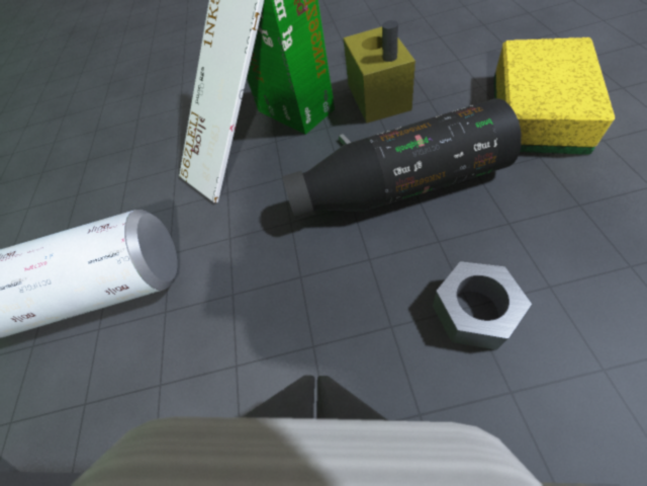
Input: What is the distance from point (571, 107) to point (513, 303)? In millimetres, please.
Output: 142
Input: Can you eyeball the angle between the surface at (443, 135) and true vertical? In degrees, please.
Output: 71
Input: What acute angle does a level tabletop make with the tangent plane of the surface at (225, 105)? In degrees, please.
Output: 47
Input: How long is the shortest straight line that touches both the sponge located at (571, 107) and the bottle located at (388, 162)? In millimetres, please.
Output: 8
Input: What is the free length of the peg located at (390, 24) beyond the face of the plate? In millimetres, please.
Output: 24
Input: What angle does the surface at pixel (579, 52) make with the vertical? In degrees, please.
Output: 90
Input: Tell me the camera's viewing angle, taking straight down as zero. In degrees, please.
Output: 34
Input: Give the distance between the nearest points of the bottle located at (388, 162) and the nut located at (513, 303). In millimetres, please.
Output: 56
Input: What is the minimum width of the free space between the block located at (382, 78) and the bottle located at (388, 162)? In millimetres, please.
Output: 53
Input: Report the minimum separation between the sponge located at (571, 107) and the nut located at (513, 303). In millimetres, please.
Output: 108
